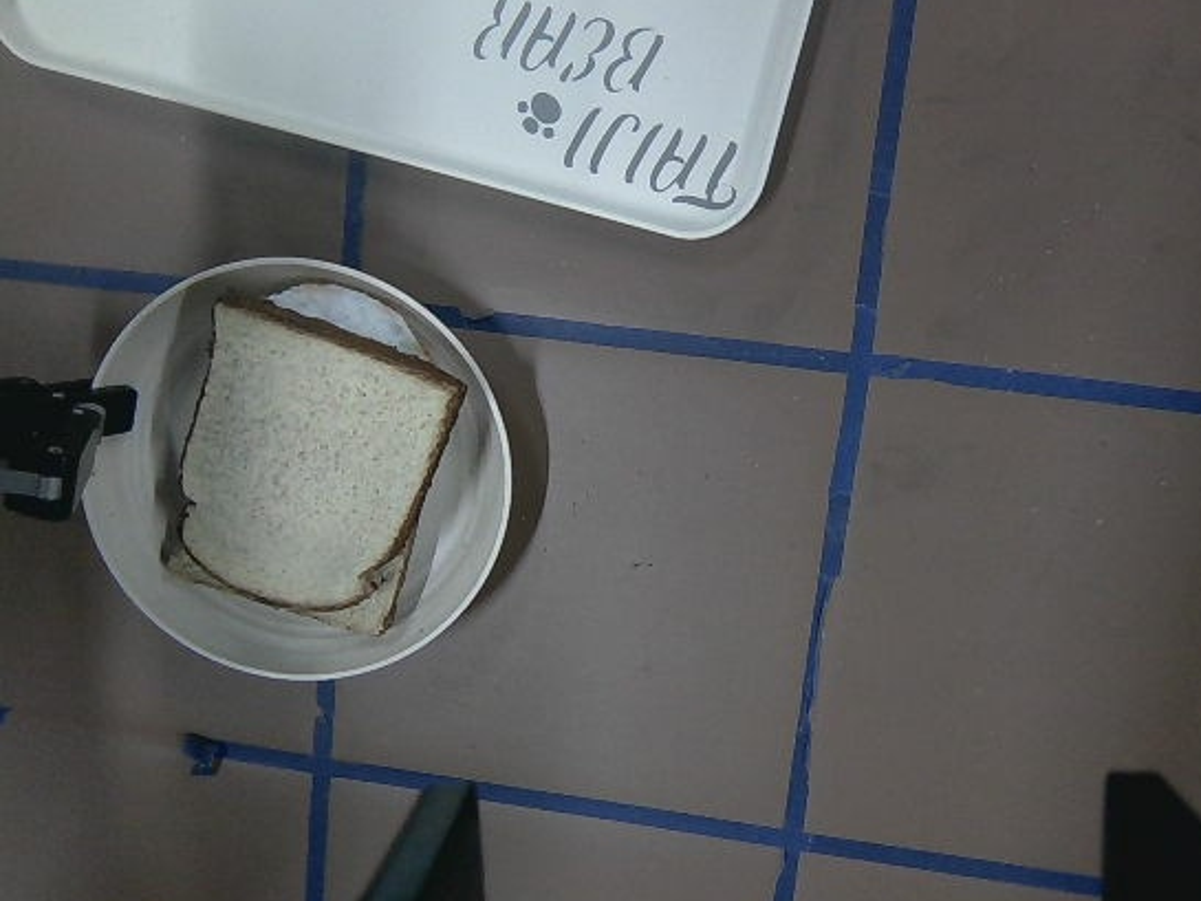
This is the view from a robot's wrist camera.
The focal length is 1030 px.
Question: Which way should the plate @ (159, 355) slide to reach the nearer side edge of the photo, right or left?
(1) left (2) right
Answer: 1

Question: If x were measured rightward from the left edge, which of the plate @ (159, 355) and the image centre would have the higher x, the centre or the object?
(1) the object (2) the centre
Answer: 2

